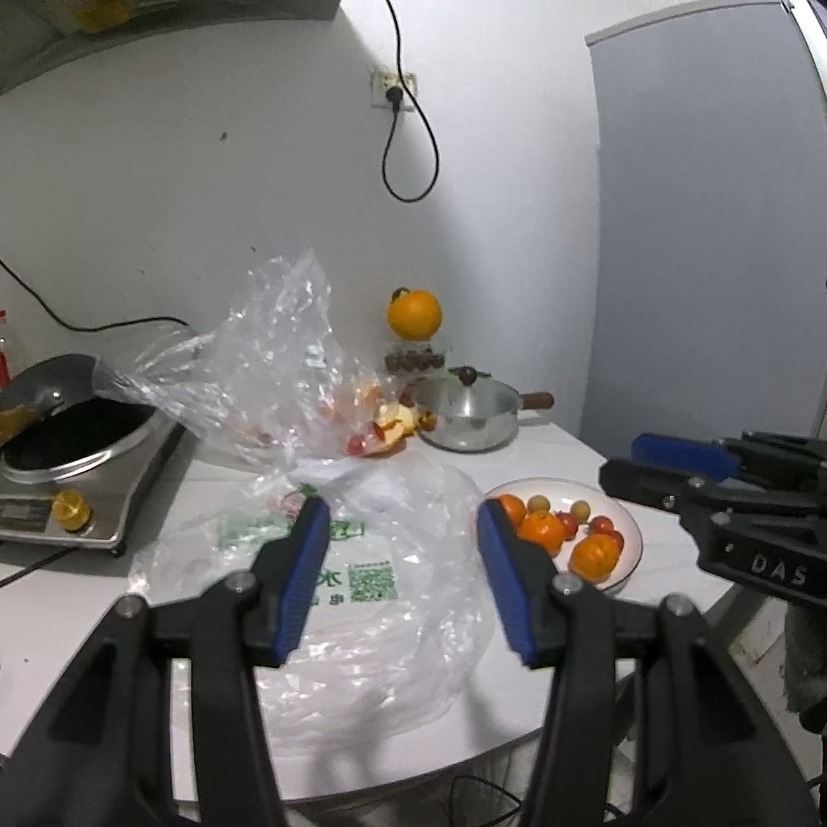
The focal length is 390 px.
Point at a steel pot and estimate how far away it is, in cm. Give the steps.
Location: (460, 426)
Edges: (411, 393), (517, 427)
Apparent size = sqrt((517 - 411)**2 + (427 - 393)**2) = 111 px
Physical size ~ 16.7 cm
Depth = focal length * physical size / apparent size = 390 * 16.7 / 111 = 58.7 cm
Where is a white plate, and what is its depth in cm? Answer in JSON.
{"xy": [563, 492], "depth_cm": 41.8}
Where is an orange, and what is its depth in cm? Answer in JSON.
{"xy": [542, 527], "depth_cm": 33.5}
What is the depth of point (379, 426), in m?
0.56
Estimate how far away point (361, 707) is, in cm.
21.2
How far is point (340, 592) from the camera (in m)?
0.32
